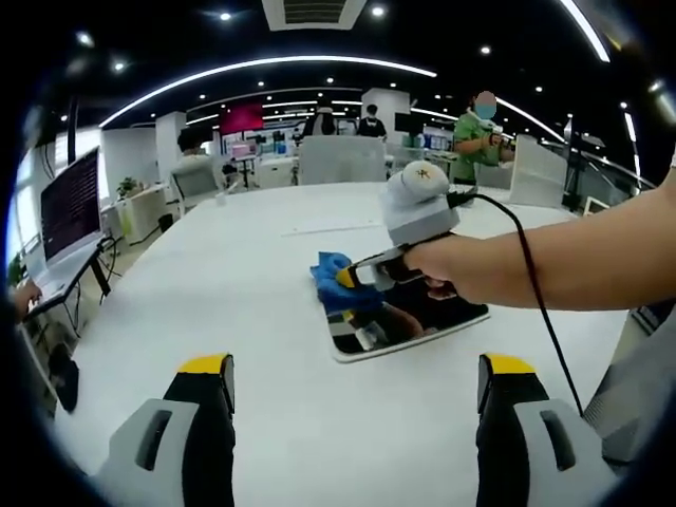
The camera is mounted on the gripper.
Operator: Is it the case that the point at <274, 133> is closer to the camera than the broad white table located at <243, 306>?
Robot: No.
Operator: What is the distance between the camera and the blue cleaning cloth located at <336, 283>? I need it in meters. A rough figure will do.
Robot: 0.31
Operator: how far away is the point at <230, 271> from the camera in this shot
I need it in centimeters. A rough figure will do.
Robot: 39
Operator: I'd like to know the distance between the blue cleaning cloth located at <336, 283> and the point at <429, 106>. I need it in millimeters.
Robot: 6984
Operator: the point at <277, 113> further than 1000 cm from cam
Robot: No.
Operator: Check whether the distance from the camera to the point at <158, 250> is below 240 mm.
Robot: No.
